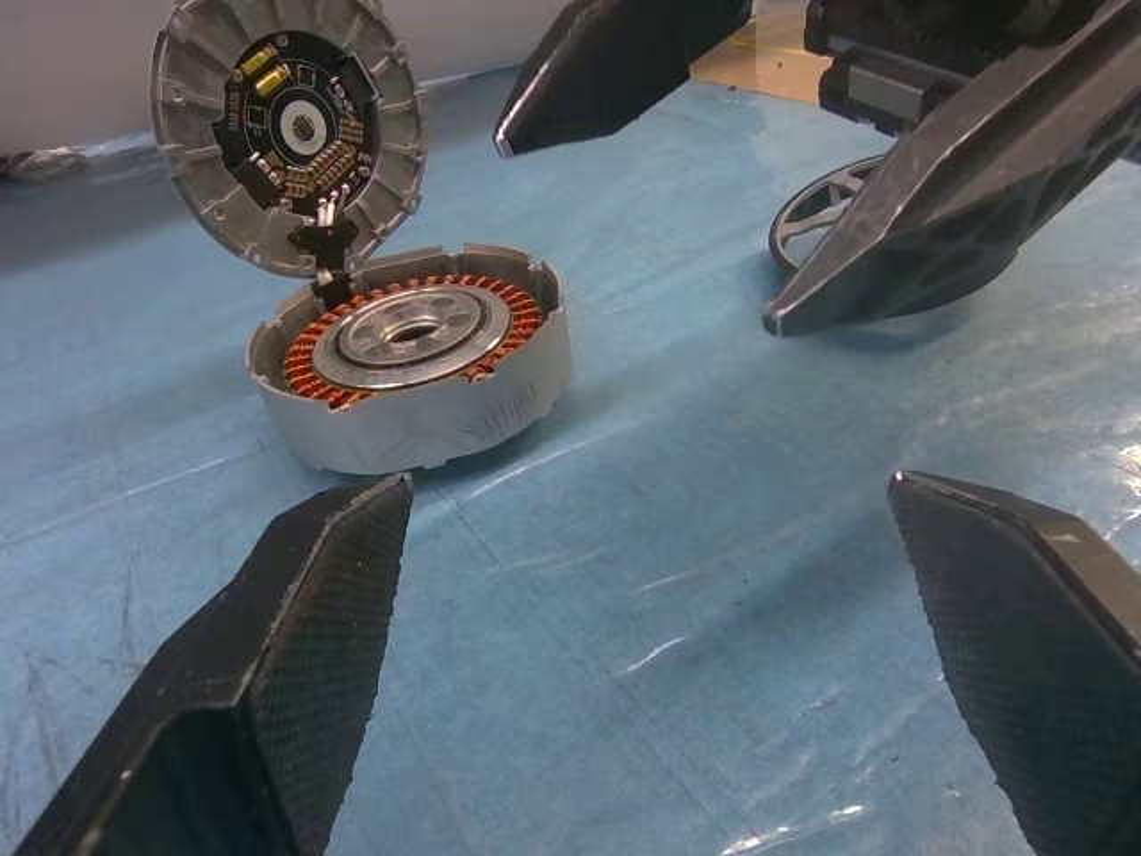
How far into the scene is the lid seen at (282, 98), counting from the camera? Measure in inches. 8.3 inches
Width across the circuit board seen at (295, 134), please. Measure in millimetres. 46 millimetres
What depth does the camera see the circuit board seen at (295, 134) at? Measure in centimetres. 21.8 centimetres
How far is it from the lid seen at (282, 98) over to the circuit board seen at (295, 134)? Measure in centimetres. 1.1 centimetres
